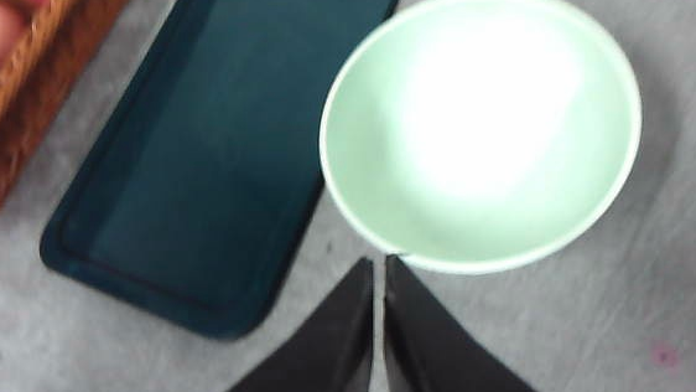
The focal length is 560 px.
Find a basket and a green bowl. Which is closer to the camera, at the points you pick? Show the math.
Basket: at (13, 113), depth: about 35.3 cm
Green bowl: at (481, 128), depth: about 30.3 cm
Comparison: 30.3 < 35.3
Answer: green bowl
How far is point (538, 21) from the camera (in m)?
0.27
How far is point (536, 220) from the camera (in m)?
0.25
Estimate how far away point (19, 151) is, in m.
0.37
